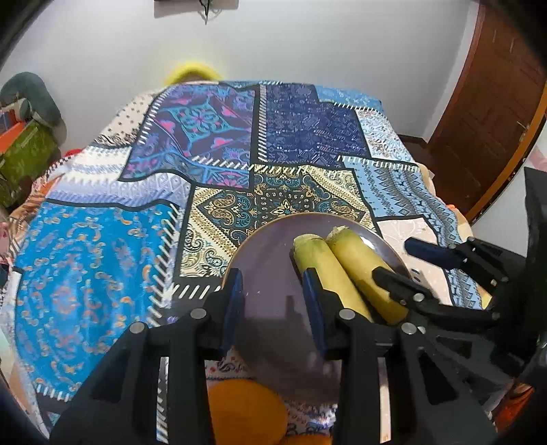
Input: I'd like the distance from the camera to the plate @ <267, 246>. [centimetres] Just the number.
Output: 20.3
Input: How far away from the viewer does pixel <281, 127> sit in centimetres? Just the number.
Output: 34.9
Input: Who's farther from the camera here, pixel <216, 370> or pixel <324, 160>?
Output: pixel <324, 160>
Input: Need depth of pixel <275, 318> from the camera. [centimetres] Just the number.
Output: 16.7
